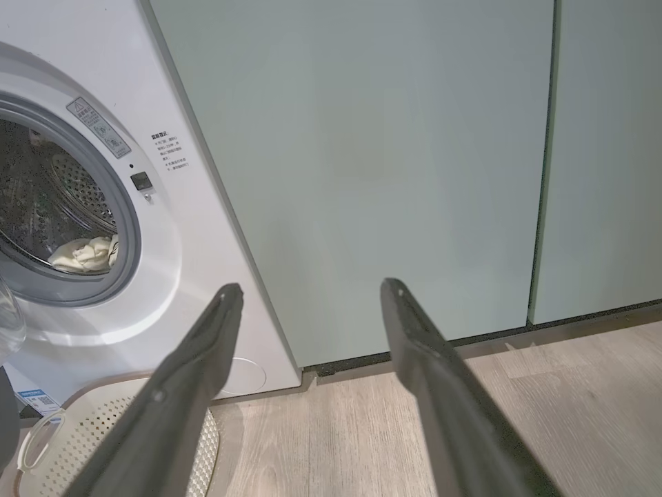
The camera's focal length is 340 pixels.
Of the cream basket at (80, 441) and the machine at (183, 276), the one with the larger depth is the cream basket.
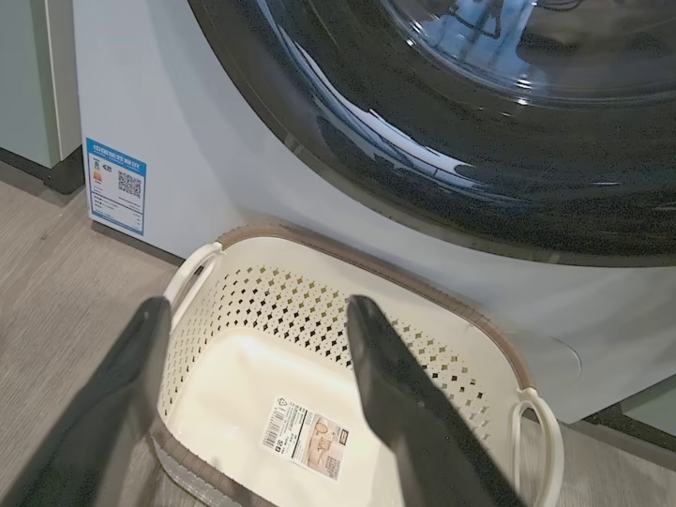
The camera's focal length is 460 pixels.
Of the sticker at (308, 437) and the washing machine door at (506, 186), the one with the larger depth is the sticker.
